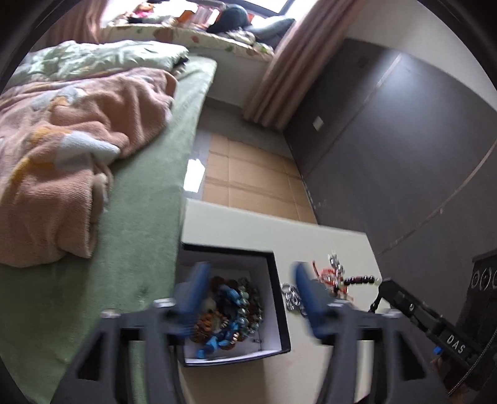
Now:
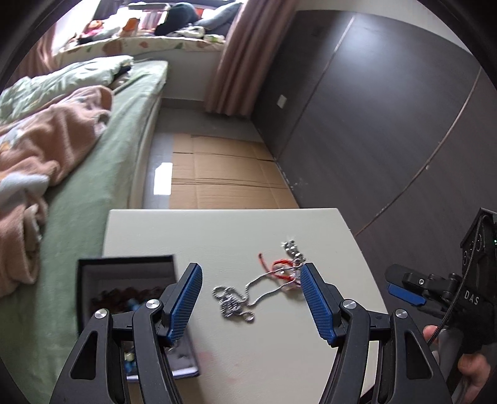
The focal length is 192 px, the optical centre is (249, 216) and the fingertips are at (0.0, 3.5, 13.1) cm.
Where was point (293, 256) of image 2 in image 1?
[336, 267]
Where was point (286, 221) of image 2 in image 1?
[324, 236]
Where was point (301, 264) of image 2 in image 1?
[341, 274]
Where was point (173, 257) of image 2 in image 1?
[273, 253]
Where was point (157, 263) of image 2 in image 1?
[251, 257]
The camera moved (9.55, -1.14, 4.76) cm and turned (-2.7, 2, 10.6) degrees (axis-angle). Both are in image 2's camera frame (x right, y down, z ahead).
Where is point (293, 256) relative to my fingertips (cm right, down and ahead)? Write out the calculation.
In image 1: (336, 267)
Lens distortion: too large to triangulate
Depth by eye ~ 28.8 cm
Right of the camera ~ 6.8 cm
Down from the camera ~ 6.3 cm
From the fingertips = (right, down, depth) - fingertips = (6.8, 6.3, 28.8) - (0.0, 3.5, 13.1) = (6.8, 2.8, 15.7) cm
Between the fingers? no
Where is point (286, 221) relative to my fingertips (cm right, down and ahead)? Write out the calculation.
In image 1: (324, 236)
Lens distortion: too large to triangulate
Depth by eye ~ 32.9 cm
Right of the camera = (x - centre x) * depth / focal length = (286 - 249) * 32.9 / 192 = 6.3 cm
Down from the camera = (y - centre y) * depth / focal length = (221 - 216) * 32.9 / 192 = 0.9 cm
From the fingertips = (right, down, depth) - fingertips = (6.3, 0.9, 32.9) - (0.0, 3.5, 13.1) = (6.3, -2.6, 19.8) cm
Between the fingers? no
